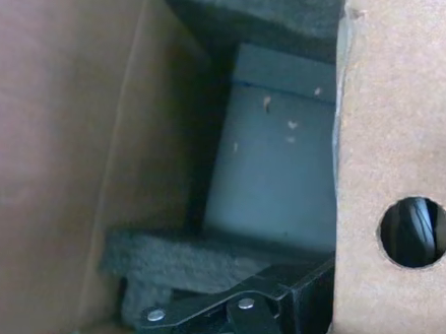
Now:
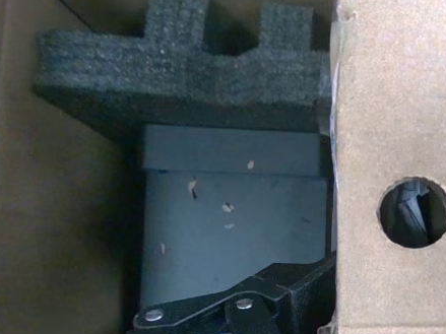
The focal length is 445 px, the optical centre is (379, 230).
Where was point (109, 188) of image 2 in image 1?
[200, 91]
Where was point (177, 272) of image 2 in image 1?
[243, 169]
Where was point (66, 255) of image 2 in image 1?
[164, 135]
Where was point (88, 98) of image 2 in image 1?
[205, 13]
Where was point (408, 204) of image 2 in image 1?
moved
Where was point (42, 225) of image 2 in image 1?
[154, 106]
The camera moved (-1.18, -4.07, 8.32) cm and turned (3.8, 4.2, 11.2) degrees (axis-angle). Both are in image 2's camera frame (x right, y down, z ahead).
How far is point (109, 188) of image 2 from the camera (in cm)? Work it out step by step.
Match in image 1: (200, 91)
Lens distortion: small
Without the rotation = (200, 91) rotated by (-3.8, -4.2, -11.2) degrees = (143, 159)
Parallax in x = 143 − 109 = 34 px
Pixels from centre = 143 − 379 = -236 px
Depth = (focal length × move right − pixels from centre × move ahead) ÷ parallax = (445 × (-1.18) − (-236) × 8.32) ÷ 34 = (-525.1 − (-1963.52)) ÷ 34 = 1438.42 ÷ 34 = 42.3 cm
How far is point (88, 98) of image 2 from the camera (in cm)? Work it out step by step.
Match in image 1: (205, 13)
Lens distortion: small
Without the rotation = (205, 13) rotated by (-3.8, -4.2, -11.2) degrees = (135, 82)
Parallax in x = 135 − 88 = 47 px
Pixels from centre = 135 − 379 = -244 px
Depth = (focal length × move right − pixels from centre × move ahead) ÷ parallax = (445 × (-1.18) − (-244) × 8.32) ÷ 47 = (-525.1 − (-2030.08)) ÷ 47 = 1504.98 ÷ 47 = 32.0 cm
